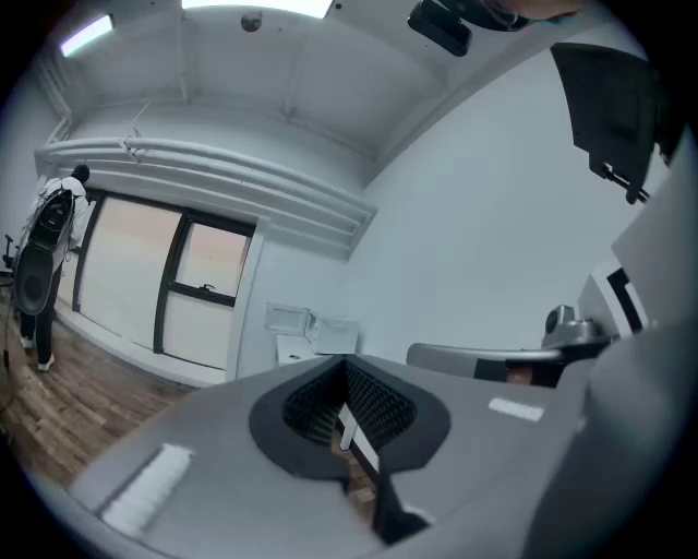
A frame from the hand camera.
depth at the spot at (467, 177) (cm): 70.7
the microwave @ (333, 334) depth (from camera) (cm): 106.3
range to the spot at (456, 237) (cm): 72.5
